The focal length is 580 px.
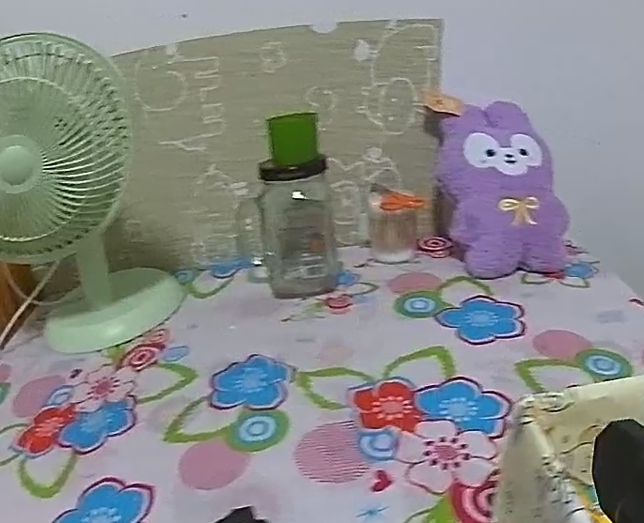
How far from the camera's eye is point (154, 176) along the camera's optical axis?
0.710 metres

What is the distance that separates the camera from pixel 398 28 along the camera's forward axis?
0.661 meters

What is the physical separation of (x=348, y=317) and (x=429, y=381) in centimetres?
13.7

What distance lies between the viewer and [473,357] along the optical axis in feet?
1.545

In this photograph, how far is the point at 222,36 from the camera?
0.656m

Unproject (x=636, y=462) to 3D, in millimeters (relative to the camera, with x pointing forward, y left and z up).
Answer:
(80, -51, -32)

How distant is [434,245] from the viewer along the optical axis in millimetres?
718

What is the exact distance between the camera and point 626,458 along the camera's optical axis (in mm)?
84

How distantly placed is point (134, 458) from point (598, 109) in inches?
26.92

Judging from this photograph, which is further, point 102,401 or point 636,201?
point 636,201

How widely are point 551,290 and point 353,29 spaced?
38.4 cm

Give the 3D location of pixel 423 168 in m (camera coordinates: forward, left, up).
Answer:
(0.726, -0.125, 0.120)

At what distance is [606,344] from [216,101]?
1.689 ft

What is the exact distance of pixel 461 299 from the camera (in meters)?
0.571

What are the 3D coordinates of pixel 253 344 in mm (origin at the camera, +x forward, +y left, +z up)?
(541, 65, -76)

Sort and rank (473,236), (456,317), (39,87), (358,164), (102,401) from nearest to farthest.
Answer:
(39,87) < (102,401) < (456,317) < (473,236) < (358,164)

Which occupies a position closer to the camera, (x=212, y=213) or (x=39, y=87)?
(x=39, y=87)

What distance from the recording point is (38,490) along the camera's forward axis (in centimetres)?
38.0

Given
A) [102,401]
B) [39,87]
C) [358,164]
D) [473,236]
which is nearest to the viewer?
[39,87]

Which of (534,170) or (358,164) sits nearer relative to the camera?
(534,170)

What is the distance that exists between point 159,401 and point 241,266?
10.94 inches

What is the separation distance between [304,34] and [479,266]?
34.5 cm

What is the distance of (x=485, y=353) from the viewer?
1.549ft
